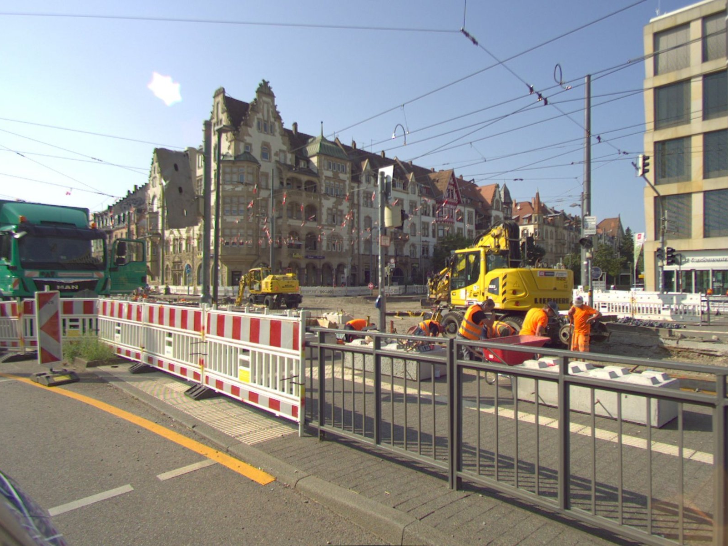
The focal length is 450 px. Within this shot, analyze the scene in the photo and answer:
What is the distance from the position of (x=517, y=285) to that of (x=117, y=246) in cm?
1118

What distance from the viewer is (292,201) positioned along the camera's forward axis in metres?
56.3

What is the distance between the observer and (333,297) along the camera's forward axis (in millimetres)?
50407

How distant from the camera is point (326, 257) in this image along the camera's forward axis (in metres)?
59.6

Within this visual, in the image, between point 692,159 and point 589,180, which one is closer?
point 589,180

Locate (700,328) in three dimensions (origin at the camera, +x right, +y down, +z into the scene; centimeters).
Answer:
(1085, 173, 1434)

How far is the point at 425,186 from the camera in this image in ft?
255

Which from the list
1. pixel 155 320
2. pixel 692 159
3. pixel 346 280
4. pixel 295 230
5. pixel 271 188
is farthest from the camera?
pixel 346 280

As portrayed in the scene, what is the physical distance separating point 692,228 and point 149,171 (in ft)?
235

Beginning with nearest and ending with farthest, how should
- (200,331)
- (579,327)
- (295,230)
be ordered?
(200,331) → (579,327) → (295,230)

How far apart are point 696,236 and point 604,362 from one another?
2352cm

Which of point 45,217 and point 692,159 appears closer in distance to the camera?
point 45,217

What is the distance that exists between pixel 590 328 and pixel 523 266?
9.98 feet

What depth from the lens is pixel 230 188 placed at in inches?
2085

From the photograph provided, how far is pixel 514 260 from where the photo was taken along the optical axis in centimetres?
1449

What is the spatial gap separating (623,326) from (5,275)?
17.0 meters

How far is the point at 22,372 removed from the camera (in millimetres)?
7996

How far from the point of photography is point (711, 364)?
36.9 ft

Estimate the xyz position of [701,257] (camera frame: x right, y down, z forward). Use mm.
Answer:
(21950, -962, 28921)

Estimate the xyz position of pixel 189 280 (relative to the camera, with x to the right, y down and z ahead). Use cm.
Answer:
(-2421, 104, 6352)

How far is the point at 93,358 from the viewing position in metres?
8.83

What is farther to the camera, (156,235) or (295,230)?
(156,235)

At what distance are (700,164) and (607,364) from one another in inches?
989
